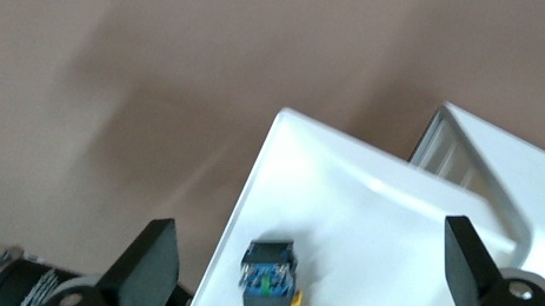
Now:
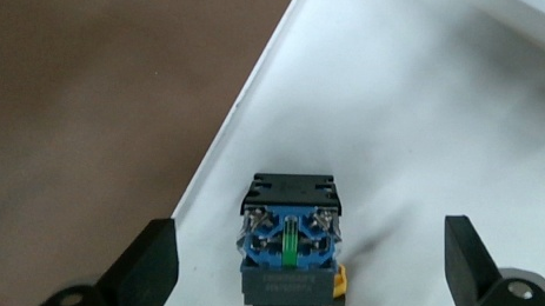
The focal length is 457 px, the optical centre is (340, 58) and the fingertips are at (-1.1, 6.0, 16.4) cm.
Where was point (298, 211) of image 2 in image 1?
[268, 266]
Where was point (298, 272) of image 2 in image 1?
[270, 297]
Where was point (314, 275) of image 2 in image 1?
[279, 299]
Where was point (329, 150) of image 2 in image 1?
[290, 227]
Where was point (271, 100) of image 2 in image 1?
[255, 203]
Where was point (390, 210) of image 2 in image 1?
[328, 259]
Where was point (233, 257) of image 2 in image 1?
[239, 289]
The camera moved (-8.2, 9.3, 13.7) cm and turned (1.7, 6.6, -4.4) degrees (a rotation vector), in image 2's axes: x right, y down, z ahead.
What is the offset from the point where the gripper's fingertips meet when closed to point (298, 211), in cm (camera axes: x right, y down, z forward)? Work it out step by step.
In image 1: (268, 266)
Lens distortion: small
Corrected for the turn = (268, 266) rotated by (-1.7, -6.6, 4.4) degrees = (194, 280)
Disparity in x = 194 − 298 = -104 px
Pixels from centre = 194 − 340 = -146 px
Depth = (focal length × move right − pixels from centre × move ahead) / disparity = (457 × (-8.2) − (-146) × 13.7) / (-104) = (-3747.4 − (-2000.2)) / (-104) = -1747.2 / (-104) = 16.8 cm
Right of the camera = (x − centre x) × depth / focal length = (298 − 340) × 16.8 / 457 = -1.5 cm
Down from the camera = (y − centre y) × depth / focal length = (211 − 58) × 16.8 / 457 = 5.6 cm
From the fingertips = (right, down, depth) − fingertips = (-1.5, 5.6, 16.8) − (-1.1, 6.0, 16.4) = (-0.4, -0.4, 0.4) cm
Between the fingers? yes
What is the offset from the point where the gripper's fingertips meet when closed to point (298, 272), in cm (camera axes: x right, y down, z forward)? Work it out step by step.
In image 1: (270, 297)
Lens distortion: small
Corrected for the turn = (270, 297) rotated by (-1.7, -6.6, 4.4) degrees = (194, 313)
Disparity in x = 194 − 298 = -104 px
Pixels from centre = 194 − 340 = -146 px
Depth = (focal length × move right − pixels from centre × move ahead) / disparity = (457 × (-8.2) − (-146) × 13.7) / (-104) = (-3747.4 − (-2000.2)) / (-104) = -1747.2 / (-104) = 16.8 cm
Right of the camera = (x − centre x) × depth / focal length = (298 − 340) × 16.8 / 457 = -1.5 cm
Down from the camera = (y − centre y) × depth / focal length = (272 − 58) × 16.8 / 457 = 7.9 cm
From the fingertips = (right, down, depth) − fingertips = (-1.5, 7.9, 16.8) − (-1.1, 6.0, 16.4) = (-0.4, 1.9, 0.4) cm
Between the fingers? no
